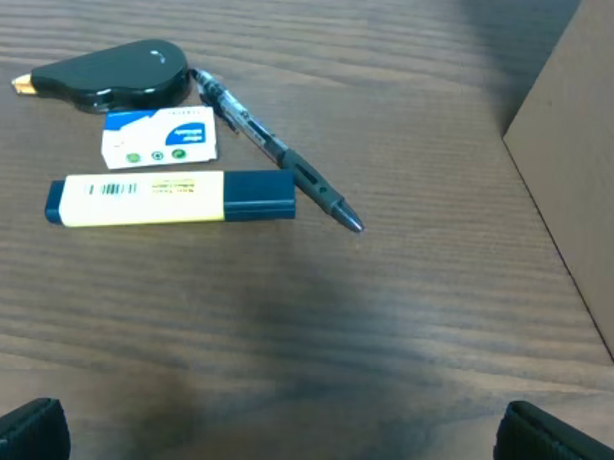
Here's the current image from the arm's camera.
Where does the black tape dispenser at (116, 75) sit laterally compared with the fingertips?
Options: left 8.9 centimeters | right 8.9 centimeters
=> left 8.9 centimeters
Where does the yellow highlighter at (167, 198) sit laterally compared with the fingertips?
Options: left 5.1 centimeters | right 5.1 centimeters
=> left 5.1 centimeters
Is the dark pen at (276, 149) still farther away than 20 centimeters along the line the tool tip is pointing?
Options: Yes | No
=> No
Looking at this photo, what's the depth of the yellow highlighter at (167, 198)?
Options: 10.4 centimeters | 5.1 centimeters | 21.5 centimeters | 2.5 centimeters
=> 21.5 centimeters
Where is the yellow highlighter at (167, 198) vertically relative to where my hand is pointing, in the wrist camera image?
=> up 0.3 centimeters
To aim the TCP right at the black tape dispenser at (116, 75), is that up or down in the image?
Options: down | up
=> up
what's the forward distance to the black tape dispenser at (116, 75) from the fingertips along the gripper's axis
Options: 20.1 centimeters | 33.6 centimeters | 12.1 centimeters
=> 20.1 centimeters
